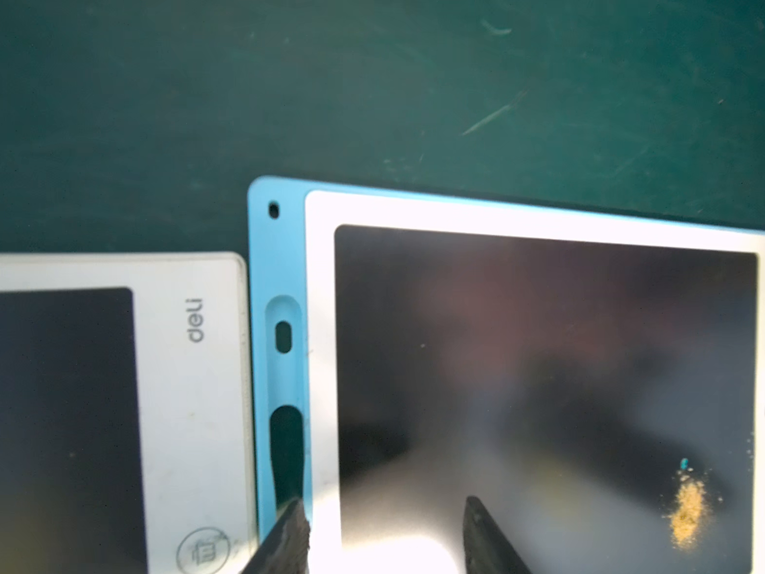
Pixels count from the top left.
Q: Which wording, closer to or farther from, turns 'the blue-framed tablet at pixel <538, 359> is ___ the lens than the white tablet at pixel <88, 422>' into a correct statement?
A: farther from
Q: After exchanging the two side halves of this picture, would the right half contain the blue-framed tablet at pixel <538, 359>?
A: no
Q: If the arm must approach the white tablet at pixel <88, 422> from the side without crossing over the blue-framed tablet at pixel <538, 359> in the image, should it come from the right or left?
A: left
